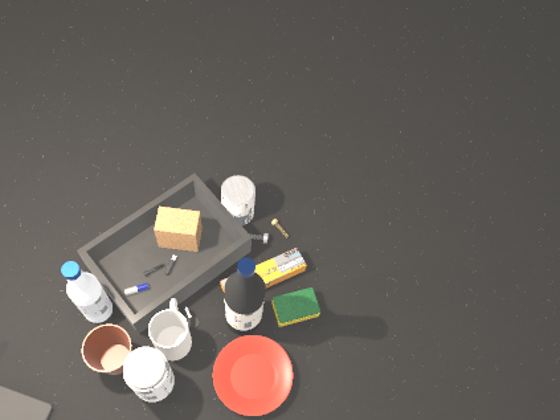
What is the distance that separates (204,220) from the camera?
4.292 ft

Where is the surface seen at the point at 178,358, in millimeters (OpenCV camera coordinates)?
(-207, 301, 1152)

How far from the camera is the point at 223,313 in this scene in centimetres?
121.5

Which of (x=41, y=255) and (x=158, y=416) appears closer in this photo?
(x=158, y=416)

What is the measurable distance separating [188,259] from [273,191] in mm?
258

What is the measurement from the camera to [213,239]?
1289 millimetres

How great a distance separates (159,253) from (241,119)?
0.41m

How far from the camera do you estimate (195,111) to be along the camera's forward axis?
1446 millimetres

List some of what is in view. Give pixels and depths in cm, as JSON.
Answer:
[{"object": "can", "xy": [238, 198], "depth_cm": 122.0}, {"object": "bottle", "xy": [86, 293], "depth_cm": 105.3}, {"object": "box", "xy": [178, 228], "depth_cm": 119.4}]

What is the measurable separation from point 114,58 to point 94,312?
70.2 centimetres

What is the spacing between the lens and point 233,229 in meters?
1.25

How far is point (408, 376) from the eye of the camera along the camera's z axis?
1.18m

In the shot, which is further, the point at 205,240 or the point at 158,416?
the point at 205,240

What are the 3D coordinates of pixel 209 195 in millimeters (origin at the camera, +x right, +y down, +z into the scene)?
(-153, -31, 1257)

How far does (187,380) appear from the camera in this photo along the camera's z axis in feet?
3.76

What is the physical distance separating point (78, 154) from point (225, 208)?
0.40 metres

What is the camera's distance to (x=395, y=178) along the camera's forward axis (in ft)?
4.60
